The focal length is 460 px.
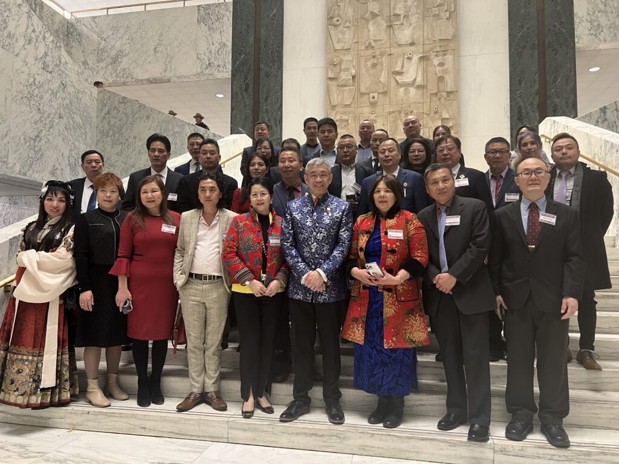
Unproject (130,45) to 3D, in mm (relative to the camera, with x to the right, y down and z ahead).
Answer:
(-4214, -4414, 10891)

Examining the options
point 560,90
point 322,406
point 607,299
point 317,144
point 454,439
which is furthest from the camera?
point 560,90

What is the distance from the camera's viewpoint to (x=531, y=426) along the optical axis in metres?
2.79

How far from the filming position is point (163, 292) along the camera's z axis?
3.34 meters

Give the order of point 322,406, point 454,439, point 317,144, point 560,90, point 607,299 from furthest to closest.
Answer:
point 560,90, point 317,144, point 607,299, point 322,406, point 454,439

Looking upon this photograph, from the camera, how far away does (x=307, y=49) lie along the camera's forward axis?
857 centimetres

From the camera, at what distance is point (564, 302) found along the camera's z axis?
269 cm

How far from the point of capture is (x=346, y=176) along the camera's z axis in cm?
423

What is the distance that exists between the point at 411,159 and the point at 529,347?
6.18ft

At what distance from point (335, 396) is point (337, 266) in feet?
2.93

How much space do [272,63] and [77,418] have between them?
709cm

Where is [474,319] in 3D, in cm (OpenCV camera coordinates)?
(101, 54, 283)

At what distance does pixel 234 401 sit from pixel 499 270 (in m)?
2.08

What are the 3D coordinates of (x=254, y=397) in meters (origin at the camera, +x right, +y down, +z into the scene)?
(-0.38, 1.16, 3.23)

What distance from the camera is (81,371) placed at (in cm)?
378

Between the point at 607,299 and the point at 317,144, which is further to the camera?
the point at 317,144

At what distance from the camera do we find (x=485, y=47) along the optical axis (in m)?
7.88

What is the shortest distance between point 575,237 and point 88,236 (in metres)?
3.26

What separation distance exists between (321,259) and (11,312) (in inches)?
90.4

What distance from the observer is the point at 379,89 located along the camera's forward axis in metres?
8.06

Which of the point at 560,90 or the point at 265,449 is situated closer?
the point at 265,449

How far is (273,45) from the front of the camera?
8.68 metres
